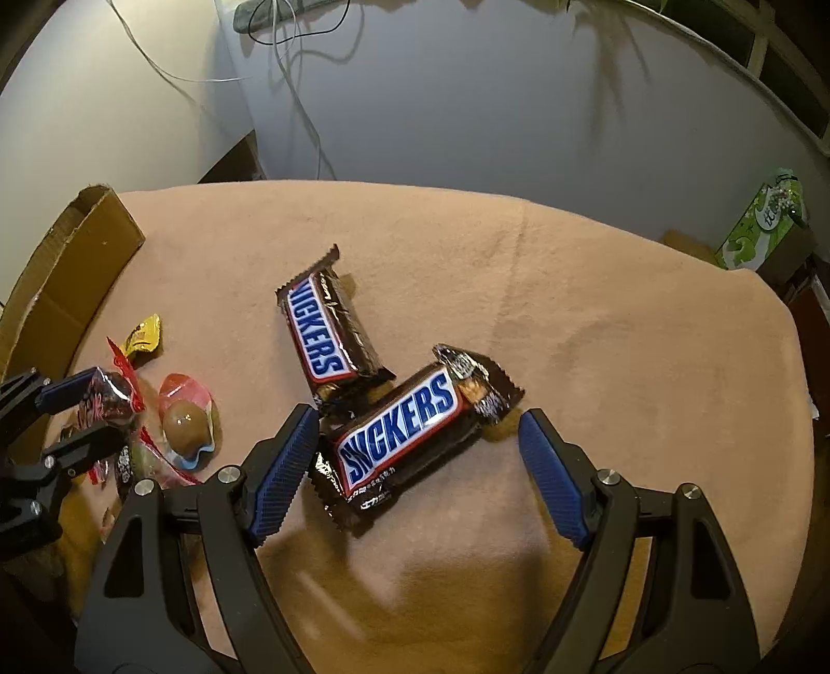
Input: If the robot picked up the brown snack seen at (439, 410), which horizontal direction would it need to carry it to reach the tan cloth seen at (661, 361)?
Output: right
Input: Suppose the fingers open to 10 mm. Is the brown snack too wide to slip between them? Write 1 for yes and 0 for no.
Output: 1
